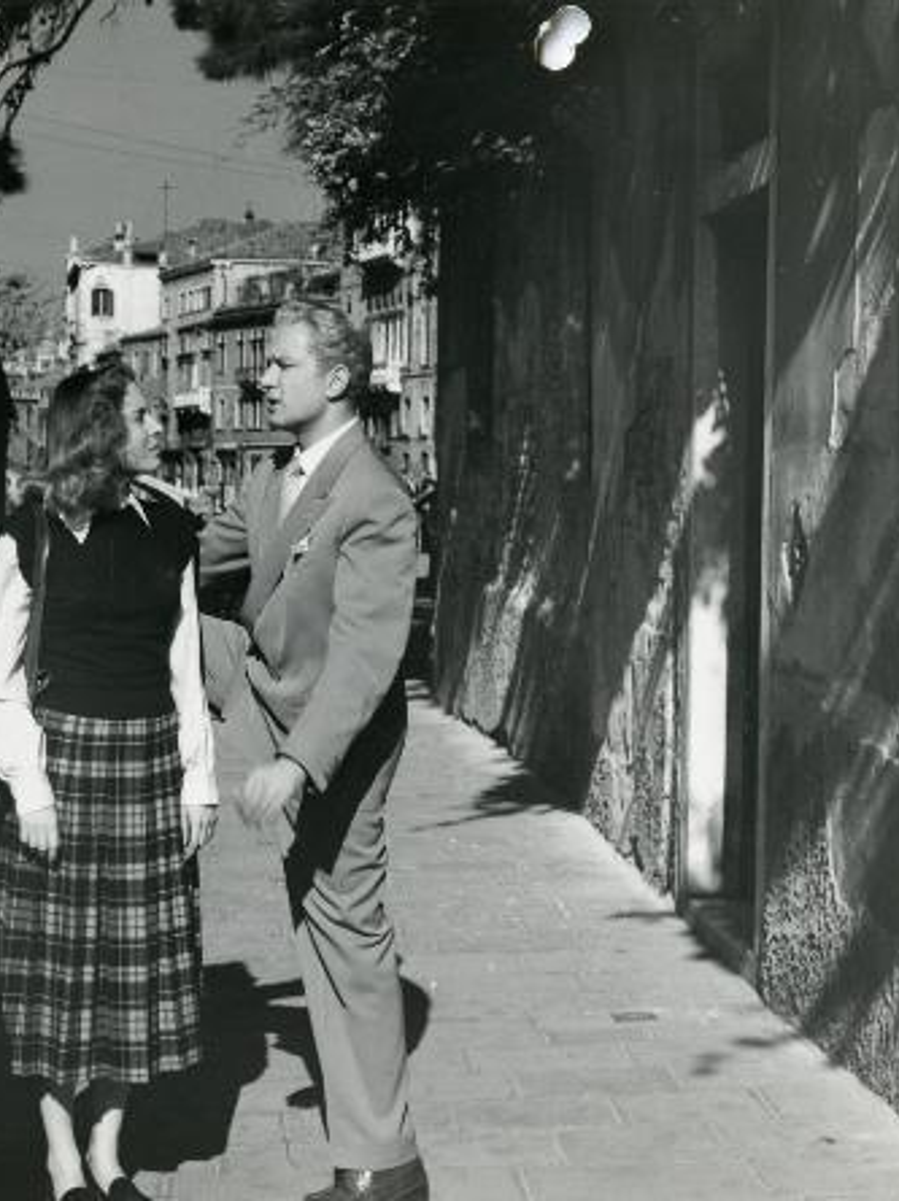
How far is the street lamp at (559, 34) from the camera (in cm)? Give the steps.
Endpoints: (580, 7), (541, 68)
True span ~ 27.8 cm
Apparent span = sqrt((580 - 541)**2 + (68 - 7)**2) = 72 px
Focal length ~ 2160 px
Depth = focal length * true span / apparent span = 2160 * 27.8 / 72 = 834.0 cm
